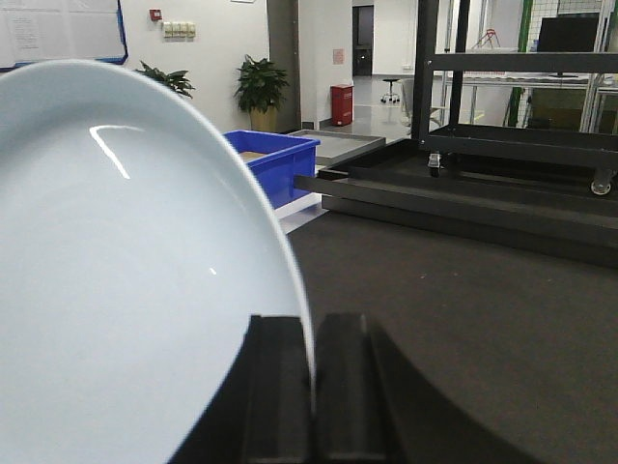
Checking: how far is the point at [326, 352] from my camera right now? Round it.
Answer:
Around 10 centimetres
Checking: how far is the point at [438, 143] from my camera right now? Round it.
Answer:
Around 162 centimetres
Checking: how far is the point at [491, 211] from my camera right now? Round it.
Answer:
Around 97 centimetres
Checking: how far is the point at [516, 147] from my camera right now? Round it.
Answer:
Around 148 centimetres
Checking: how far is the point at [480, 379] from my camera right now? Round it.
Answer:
Around 62 centimetres
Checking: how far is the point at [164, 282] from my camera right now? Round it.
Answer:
Around 15 centimetres
